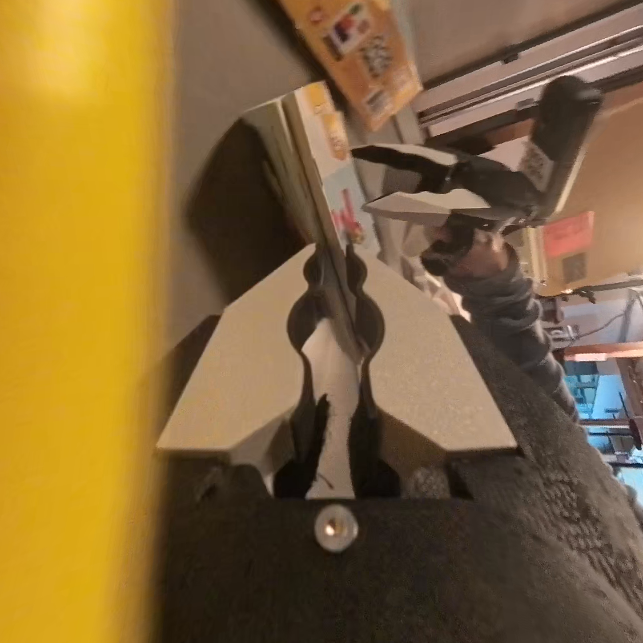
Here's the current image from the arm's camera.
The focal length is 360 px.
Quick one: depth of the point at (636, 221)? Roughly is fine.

59 centimeters.

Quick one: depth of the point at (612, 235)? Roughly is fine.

61 centimeters.

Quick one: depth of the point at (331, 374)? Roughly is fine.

24 centimeters.

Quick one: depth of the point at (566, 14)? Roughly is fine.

297 centimeters.

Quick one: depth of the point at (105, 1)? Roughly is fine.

12 centimeters.

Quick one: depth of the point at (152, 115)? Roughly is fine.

13 centimeters.

